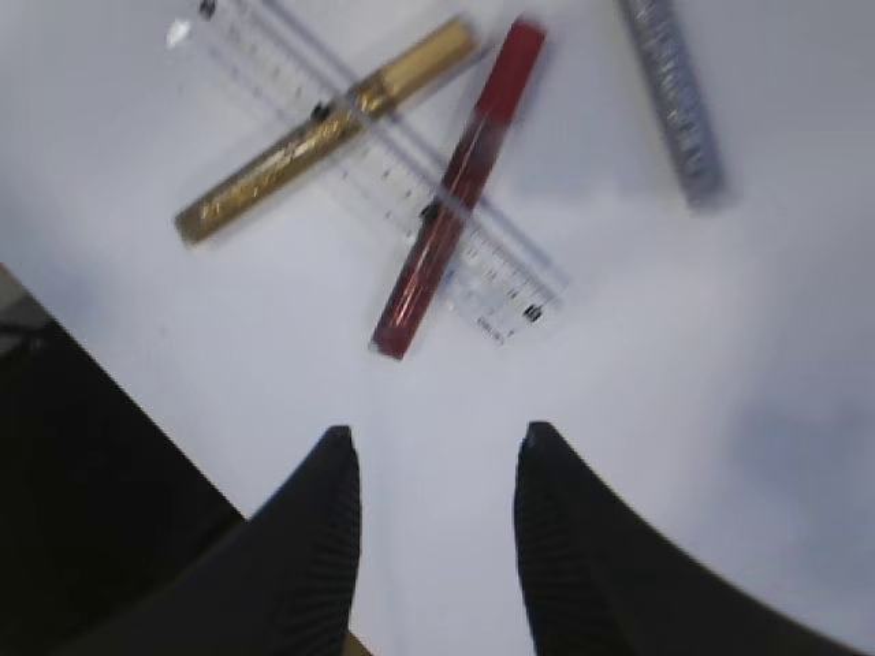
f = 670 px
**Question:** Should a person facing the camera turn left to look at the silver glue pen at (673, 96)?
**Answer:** yes

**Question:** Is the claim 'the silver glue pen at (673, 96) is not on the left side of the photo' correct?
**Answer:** yes

